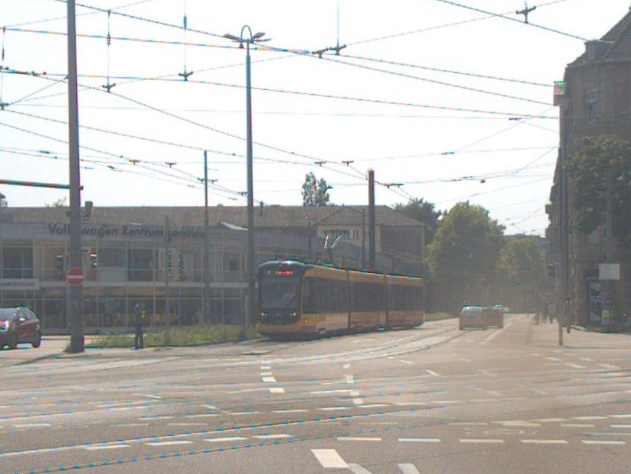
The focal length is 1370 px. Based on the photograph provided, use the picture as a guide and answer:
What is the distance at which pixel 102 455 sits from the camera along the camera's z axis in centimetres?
1350

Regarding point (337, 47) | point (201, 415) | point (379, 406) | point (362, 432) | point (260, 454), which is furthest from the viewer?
point (337, 47)

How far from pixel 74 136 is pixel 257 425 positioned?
31.0m

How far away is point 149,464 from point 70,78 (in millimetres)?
35236

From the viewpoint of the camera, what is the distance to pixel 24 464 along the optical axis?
42.1ft

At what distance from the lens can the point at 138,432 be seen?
15.9 meters

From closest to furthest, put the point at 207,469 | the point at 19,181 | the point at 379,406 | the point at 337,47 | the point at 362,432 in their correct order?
the point at 207,469
the point at 362,432
the point at 379,406
the point at 337,47
the point at 19,181

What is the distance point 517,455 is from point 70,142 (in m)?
34.7

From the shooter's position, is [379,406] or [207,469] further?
[379,406]

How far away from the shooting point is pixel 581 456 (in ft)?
45.1

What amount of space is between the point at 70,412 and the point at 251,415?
2928mm

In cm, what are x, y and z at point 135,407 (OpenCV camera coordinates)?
(-265, 239, 2006)

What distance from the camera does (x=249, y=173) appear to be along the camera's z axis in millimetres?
68577

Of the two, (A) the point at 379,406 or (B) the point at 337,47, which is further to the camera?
(B) the point at 337,47

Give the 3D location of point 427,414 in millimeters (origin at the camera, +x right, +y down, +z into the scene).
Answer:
(1488, 2244, 18086)

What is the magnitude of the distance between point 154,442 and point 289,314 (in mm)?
46015

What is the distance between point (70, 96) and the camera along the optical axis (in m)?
46.5

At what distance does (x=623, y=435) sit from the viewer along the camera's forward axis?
51.9 feet

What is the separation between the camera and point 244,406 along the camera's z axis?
20.1m

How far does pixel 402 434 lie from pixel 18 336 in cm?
3934

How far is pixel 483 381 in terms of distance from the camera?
26.1m

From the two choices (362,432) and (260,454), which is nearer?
(260,454)

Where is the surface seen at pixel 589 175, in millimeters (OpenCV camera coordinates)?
(14751, -3110, 73666)
